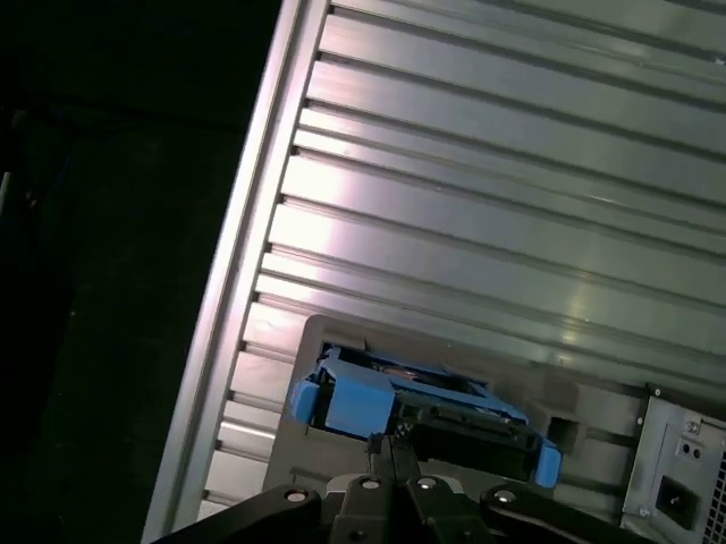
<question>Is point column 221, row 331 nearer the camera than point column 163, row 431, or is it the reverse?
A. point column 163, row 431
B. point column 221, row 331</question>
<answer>B</answer>
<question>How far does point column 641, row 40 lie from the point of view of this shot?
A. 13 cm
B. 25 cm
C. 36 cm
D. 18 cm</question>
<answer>C</answer>
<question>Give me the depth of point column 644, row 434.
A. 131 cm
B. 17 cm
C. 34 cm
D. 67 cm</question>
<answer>C</answer>
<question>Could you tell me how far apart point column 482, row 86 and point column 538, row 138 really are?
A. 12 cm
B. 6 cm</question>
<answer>B</answer>
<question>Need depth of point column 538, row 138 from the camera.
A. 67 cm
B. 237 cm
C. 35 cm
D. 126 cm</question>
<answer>C</answer>
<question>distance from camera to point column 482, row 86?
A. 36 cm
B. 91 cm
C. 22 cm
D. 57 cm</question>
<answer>A</answer>
